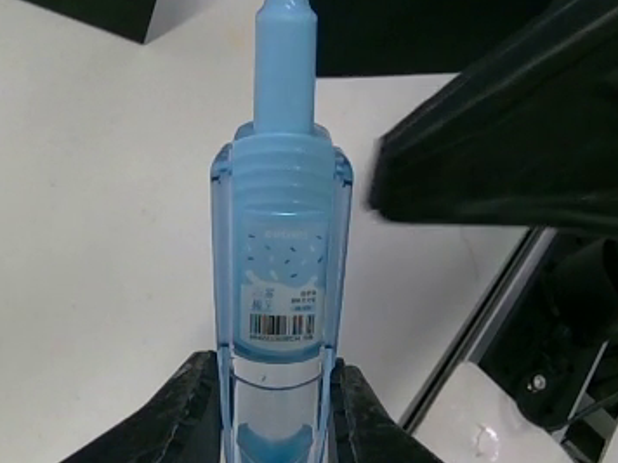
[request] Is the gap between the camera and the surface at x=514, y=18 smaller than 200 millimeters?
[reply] Yep
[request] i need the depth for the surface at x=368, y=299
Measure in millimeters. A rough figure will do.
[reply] 435 millimeters
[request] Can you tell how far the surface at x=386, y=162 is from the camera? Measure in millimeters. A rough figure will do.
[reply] 97 millimeters
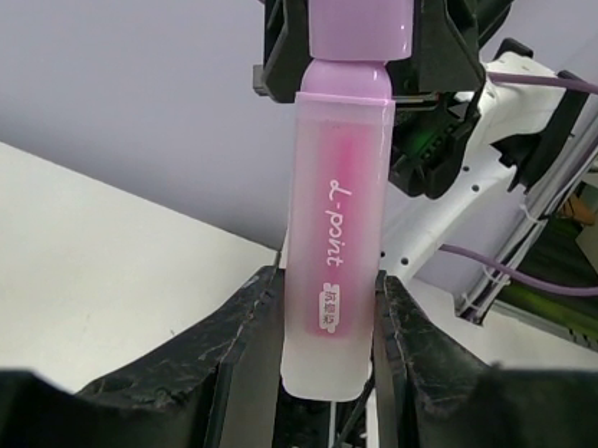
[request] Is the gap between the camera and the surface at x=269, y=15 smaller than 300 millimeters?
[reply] Yep
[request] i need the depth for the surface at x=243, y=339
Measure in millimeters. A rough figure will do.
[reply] 98 millimeters
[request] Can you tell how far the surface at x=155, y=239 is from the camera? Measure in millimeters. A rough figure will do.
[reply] 704 millimeters
